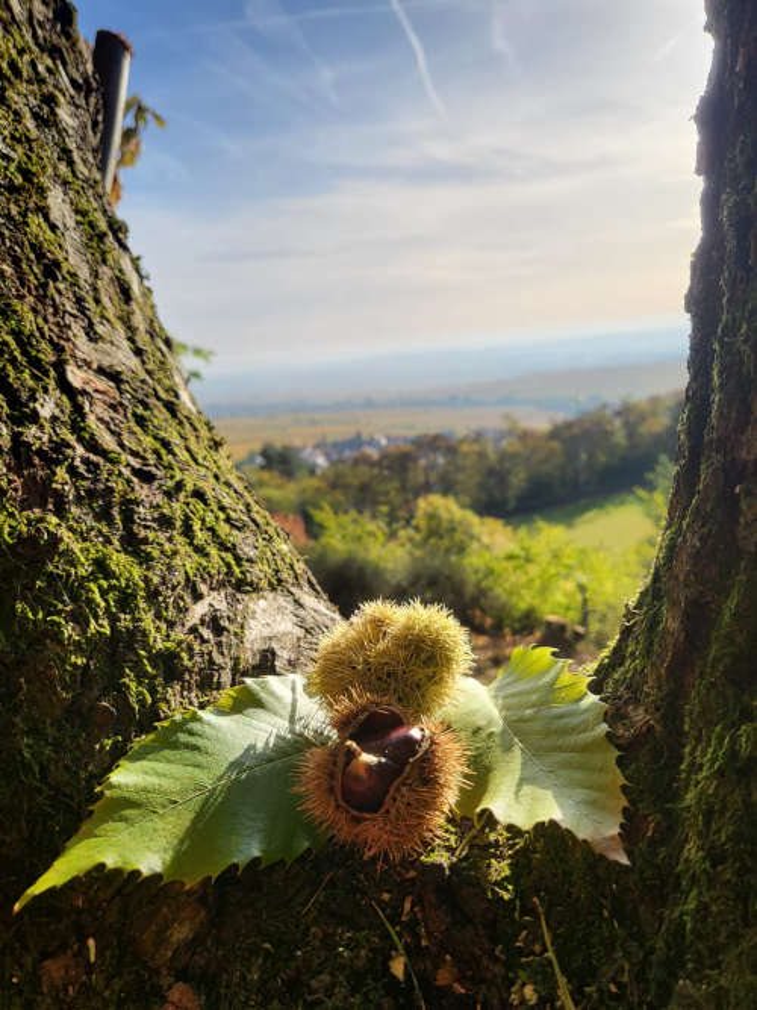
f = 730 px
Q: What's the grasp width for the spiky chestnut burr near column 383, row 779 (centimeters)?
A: My estimate is 6.0 centimeters.
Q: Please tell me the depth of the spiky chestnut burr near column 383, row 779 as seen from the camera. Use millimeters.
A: Approximately 266 millimeters.
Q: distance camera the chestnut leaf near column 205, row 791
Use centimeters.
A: Estimated at 27.9 centimeters.
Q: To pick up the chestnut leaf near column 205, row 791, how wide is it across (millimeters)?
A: 61 millimeters
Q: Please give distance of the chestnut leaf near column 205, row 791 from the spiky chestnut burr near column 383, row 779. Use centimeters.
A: Around 7.0 centimeters.
